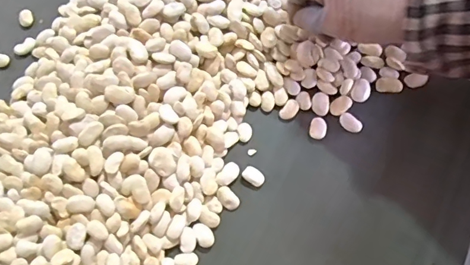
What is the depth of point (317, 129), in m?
0.46
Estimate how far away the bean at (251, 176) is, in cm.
44.6
